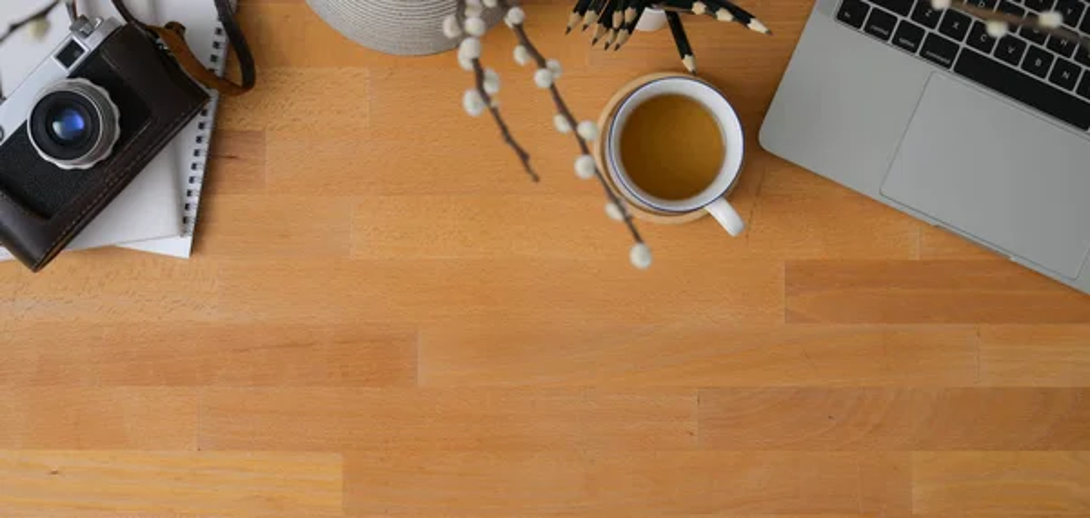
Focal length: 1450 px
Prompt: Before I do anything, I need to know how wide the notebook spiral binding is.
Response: 0.009 m.

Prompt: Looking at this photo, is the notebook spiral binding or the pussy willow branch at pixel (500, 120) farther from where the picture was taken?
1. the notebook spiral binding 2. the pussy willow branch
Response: 1. the notebook spiral binding

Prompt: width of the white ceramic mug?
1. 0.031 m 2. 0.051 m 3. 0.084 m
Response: 3. 0.084 m

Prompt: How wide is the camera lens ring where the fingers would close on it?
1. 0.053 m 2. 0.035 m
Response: 1. 0.053 m

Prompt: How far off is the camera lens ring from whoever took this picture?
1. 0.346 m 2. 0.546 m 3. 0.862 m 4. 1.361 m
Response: 3. 0.862 m

